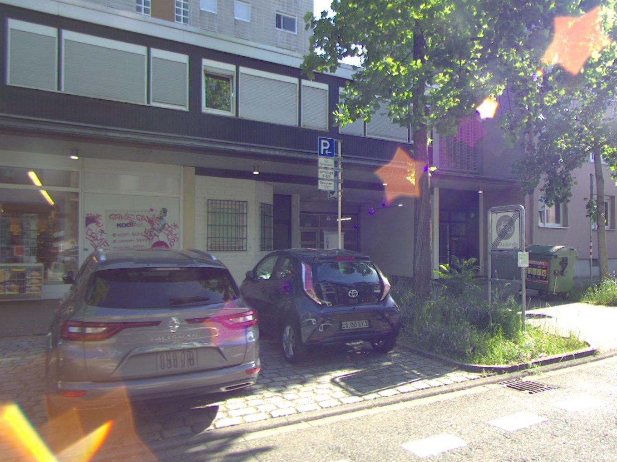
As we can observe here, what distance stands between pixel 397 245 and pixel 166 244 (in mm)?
9846

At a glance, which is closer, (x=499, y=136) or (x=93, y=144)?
(x=499, y=136)

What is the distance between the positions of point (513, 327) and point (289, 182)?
9.48 m

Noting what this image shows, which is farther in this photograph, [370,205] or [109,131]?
[370,205]

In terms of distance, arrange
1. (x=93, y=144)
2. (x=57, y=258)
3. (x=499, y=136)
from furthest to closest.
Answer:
1. (x=57, y=258)
2. (x=93, y=144)
3. (x=499, y=136)

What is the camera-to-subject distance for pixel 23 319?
8429mm

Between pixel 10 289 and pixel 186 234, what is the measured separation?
168 inches

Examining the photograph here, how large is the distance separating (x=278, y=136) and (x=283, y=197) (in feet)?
11.6

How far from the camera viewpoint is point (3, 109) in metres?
11.2

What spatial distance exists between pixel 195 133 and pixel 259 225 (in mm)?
3238

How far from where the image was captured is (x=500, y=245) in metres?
6.91

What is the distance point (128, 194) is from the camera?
12.4 meters

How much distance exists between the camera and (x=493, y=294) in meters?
12.4

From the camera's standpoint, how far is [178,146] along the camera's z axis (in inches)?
430

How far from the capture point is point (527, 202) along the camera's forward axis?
1644 centimetres

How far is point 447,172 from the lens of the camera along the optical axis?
17626 mm

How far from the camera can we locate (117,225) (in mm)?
12242

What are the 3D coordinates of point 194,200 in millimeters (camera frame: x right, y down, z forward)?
(-3284, -859, 13149)

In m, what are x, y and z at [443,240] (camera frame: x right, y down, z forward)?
(5.56, 0.35, 18.04)

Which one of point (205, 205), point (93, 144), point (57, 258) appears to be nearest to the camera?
point (93, 144)

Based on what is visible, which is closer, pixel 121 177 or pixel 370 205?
pixel 121 177

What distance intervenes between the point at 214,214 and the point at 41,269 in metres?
4.55

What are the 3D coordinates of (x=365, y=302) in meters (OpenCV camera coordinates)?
(0.78, 0.92, 5.98)
